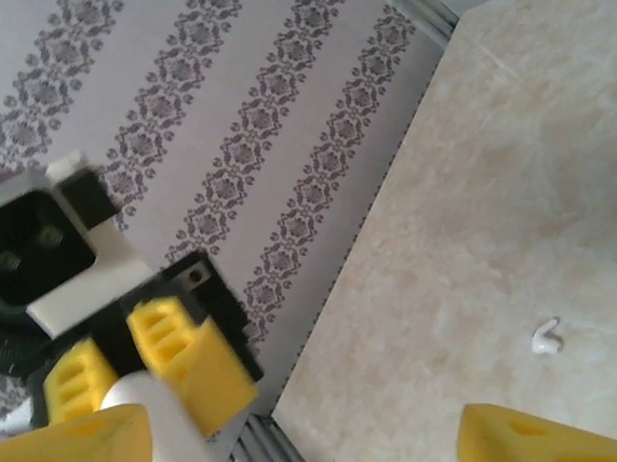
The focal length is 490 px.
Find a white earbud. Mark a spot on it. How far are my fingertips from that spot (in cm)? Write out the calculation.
Where the fingertips would meet: pixel (305, 428), depth: about 9.3 cm
White earbud: pixel (546, 337), depth: about 40.6 cm
Forward = object depth - fingertip depth = 40.6 - 9.3 = 31.3 cm
Right of the fingertips: about 20.2 cm
Down from the fingertips: about 4.4 cm
Straight-line distance = sqrt(forward^2 + right^2 + down^2) = sqrt(31.3^2 + 20.2^2 + 4.4^2) = 37.5 cm
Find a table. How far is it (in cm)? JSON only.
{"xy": [551, 161], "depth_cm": 49.5}
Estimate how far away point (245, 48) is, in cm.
73.0
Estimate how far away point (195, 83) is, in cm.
70.8
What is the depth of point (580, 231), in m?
0.432
